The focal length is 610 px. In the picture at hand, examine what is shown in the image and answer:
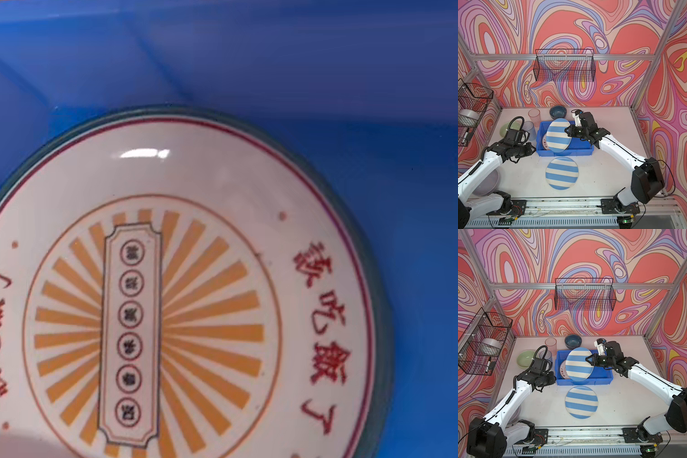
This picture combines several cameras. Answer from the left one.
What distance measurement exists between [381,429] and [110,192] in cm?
14.3

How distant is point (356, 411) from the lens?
0.25 metres

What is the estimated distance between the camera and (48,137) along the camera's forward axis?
0.36 meters

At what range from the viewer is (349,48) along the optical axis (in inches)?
10.26

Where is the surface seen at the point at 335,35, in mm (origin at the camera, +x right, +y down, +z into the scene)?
(33, -64, 253)

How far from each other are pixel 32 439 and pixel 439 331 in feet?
0.57

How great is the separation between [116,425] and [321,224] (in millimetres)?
119

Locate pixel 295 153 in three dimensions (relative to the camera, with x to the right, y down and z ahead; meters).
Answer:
(0.022, -0.028, 0.278)

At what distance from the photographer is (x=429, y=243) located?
293 millimetres

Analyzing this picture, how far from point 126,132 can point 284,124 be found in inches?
2.82

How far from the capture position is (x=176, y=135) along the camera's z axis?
0.30 metres

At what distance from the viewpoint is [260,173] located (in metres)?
0.28

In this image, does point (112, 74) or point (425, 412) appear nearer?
point (425, 412)

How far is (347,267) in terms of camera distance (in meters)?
0.27

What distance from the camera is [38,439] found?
292 millimetres

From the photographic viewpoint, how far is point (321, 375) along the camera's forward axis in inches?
10.45

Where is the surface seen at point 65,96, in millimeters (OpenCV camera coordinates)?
(-88, -71, 341)

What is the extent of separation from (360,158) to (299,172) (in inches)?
1.66

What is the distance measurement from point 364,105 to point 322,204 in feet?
0.17
